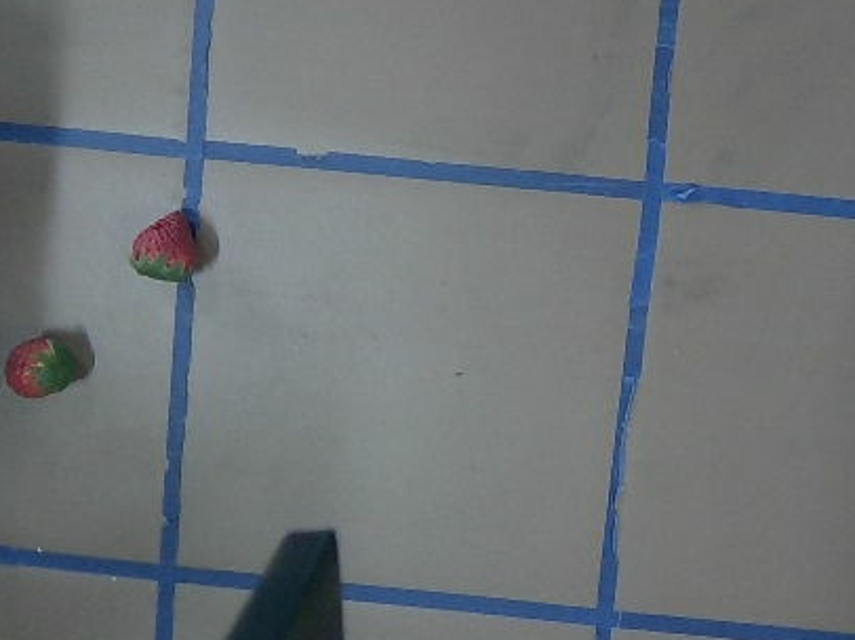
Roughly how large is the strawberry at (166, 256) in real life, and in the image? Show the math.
True size: about 3.1 cm
Edge pixels: (151, 226), (178, 280)
Apparent size = sqrt((178 - 151)^2 + (280 - 226)^2) = 60 px
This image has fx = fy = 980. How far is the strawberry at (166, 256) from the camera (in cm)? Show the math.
Depth = focal length * true size / apparent size = 980 * 3.1 / 60 = 50.6 cm
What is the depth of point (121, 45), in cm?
51.2
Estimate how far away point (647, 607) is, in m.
0.534
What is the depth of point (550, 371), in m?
0.523
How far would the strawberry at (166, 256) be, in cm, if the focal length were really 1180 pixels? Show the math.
Depth = focal length * true size / apparent size = 1180 * 3.1 / 60 = 61.0 cm
